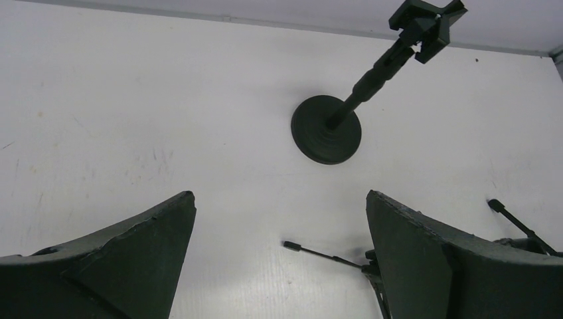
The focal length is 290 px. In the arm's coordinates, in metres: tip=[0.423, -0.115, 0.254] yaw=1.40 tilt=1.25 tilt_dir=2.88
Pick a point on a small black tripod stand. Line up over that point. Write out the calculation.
Small black tripod stand: pixel (370, 269)
Where the gripper would land: (235, 241)
Error right in the picture ~ 0.164 m
Error up in the picture ~ -0.032 m
Picture right, in the arm's axes = (cos(yaw), sin(yaw)) = (cos(1.40), sin(1.40)) = (0.170, 0.985)
Picture up, in the arm's axes = (-sin(yaw), cos(yaw)) = (-0.985, 0.170)
Move = error right * picture right + error up * picture up = 0.164 * (0.170, 0.985) + (-0.032) * (-0.985, 0.170) = (0.059, 0.156) m
New position = tip + move = (0.423, -0.115) + (0.059, 0.156) = (0.482, 0.041) m
Distance to move = sqrt(0.059**2 + 0.156**2) = 0.167 m
Lined up already (within 0.02 m)? 0.167 >= 0.02, so no
